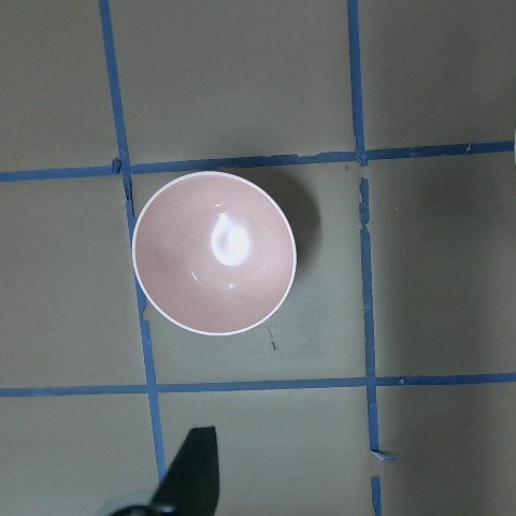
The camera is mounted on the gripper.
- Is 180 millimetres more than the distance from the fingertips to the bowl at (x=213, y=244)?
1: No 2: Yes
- 1
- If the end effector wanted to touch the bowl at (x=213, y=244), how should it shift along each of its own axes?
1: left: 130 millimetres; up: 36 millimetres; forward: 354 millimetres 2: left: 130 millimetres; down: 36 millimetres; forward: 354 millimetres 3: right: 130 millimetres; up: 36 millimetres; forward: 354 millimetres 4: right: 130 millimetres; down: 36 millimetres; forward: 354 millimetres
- 1
